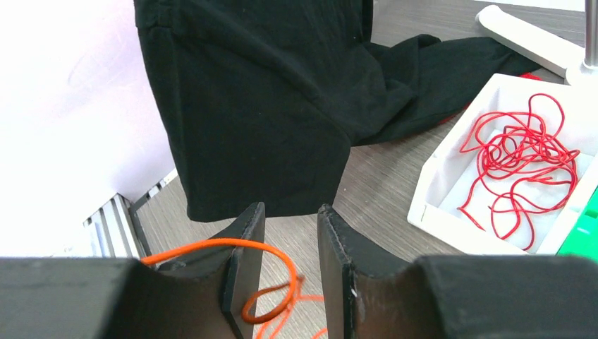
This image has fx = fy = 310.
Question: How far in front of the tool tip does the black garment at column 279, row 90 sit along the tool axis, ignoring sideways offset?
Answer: The black garment at column 279, row 90: 0.13 m.

